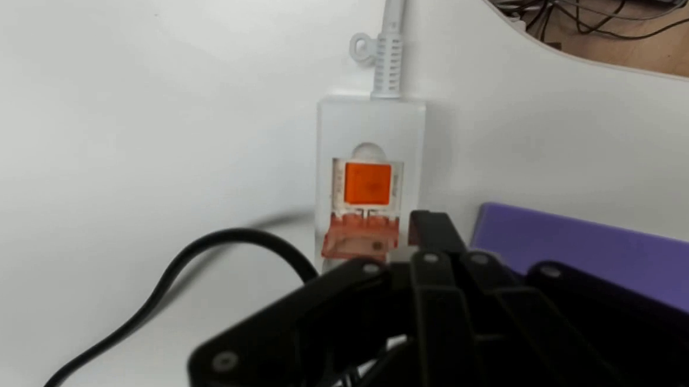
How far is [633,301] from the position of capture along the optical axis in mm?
106

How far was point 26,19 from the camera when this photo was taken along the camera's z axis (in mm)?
240

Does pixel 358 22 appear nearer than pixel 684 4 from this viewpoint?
Yes

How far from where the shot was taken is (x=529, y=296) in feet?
0.33

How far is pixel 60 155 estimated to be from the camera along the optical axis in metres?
0.26

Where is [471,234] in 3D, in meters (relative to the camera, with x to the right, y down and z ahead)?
(0.074, 0.024, 0.251)

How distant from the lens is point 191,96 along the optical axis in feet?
0.80

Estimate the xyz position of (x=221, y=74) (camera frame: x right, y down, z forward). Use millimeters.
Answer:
(-67, -65, 237)

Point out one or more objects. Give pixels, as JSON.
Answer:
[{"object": "clear reddish flip cover", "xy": [360, 237]}]

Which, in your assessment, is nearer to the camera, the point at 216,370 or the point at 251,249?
the point at 216,370

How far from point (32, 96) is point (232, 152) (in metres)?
0.12

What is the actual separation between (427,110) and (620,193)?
0.379ft

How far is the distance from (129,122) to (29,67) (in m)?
0.06

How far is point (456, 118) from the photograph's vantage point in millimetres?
230

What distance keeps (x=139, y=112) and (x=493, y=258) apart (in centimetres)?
21.1

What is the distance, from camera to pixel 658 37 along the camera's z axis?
2.882ft

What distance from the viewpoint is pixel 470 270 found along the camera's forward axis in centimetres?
12.1

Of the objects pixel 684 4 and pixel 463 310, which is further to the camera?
pixel 684 4
